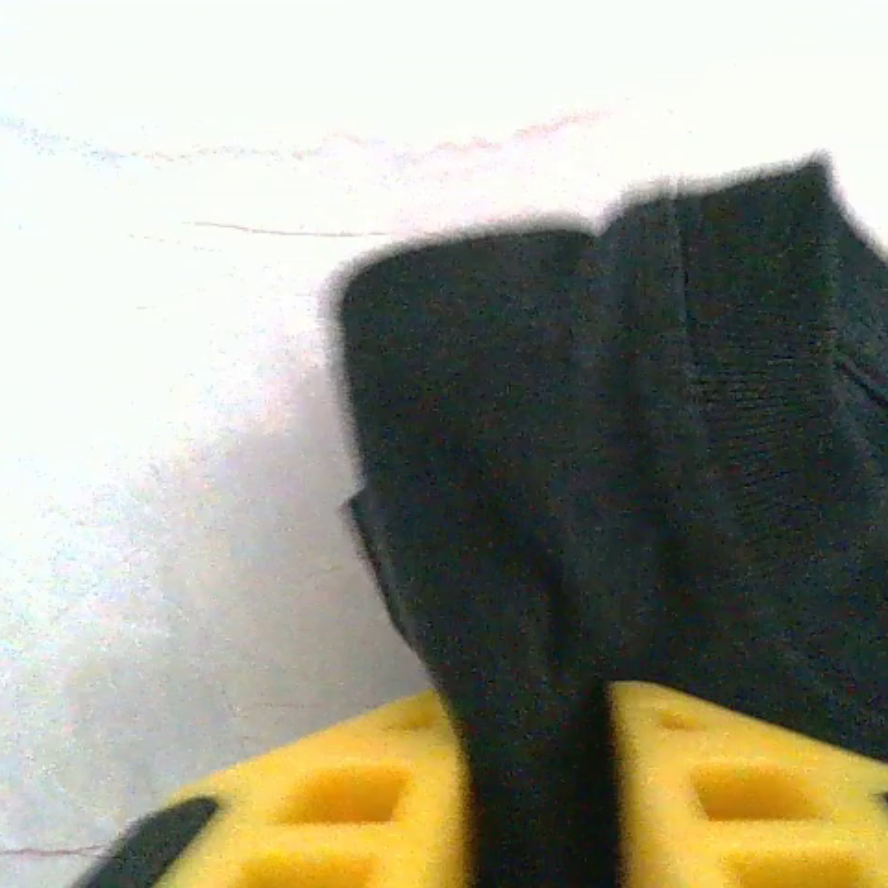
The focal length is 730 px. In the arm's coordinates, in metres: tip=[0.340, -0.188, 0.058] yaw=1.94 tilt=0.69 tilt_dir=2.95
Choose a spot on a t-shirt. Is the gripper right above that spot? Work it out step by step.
T-shirt: at (689, 448)
Where the gripper would land: (546, 721)
Error right in the picture: about 0.040 m
Error up in the picture: about 0.039 m
Picture right, in the arm's axes = (cos(yaw), sin(yaw)) = (cos(1.94), sin(1.94)) = (-0.361, 0.933)
Picture up, in the arm's axes = (-sin(yaw), cos(yaw)) = (-0.933, -0.361)
Move = error right * picture right + error up * picture up = 0.040 * (-0.361, 0.933) + 0.039 * (-0.933, -0.361) = (-0.051, 0.023) m
Goal = tip + move = (0.340, -0.188) + (-0.051, 0.023) = (0.289, -0.165) m
Length of the move = sqrt((-0.051)^2 + 0.023^2) = 0.056 m
Lined up (within 0.02 m)? 0.056 >= 0.02, so no
